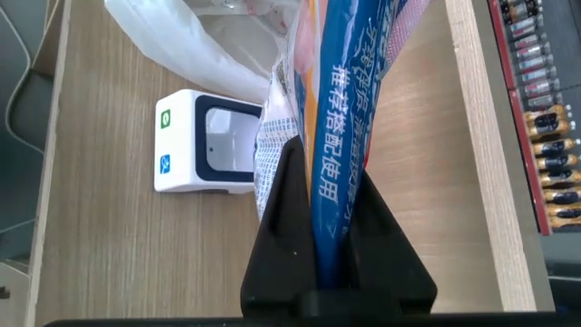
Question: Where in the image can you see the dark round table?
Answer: no dark round table in this image

